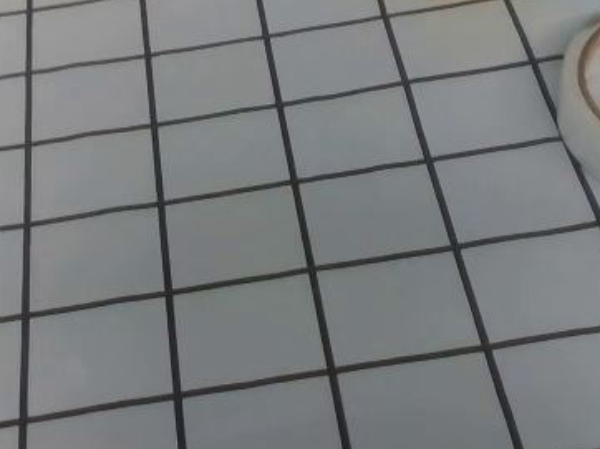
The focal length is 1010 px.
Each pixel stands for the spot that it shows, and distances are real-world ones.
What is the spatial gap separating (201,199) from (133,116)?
5.6 cm

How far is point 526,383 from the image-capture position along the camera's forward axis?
314 millimetres

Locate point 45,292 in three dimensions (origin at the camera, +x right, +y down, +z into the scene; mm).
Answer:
(-89, 24, 350)

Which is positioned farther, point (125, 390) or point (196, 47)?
point (196, 47)

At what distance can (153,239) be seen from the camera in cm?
36.3

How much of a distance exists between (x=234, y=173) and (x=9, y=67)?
120mm

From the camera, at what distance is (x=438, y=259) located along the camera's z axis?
349mm

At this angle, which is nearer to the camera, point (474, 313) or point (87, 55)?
point (474, 313)

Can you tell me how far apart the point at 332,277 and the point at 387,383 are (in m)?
0.047

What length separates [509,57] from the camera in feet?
1.360

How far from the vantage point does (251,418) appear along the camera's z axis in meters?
0.312

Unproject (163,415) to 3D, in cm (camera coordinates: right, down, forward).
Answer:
(-4.3, 6.0, 31.4)

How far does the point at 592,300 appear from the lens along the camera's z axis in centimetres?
33.3

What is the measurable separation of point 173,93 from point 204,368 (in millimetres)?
137

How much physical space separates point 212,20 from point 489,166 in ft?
0.473

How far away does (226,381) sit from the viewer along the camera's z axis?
321mm

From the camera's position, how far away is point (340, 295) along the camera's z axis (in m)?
0.341

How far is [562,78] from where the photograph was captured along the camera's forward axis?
0.381 m

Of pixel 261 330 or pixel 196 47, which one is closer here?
pixel 261 330

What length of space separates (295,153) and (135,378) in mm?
113

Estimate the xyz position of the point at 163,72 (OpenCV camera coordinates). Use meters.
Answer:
(-0.057, -0.063, 0.425)
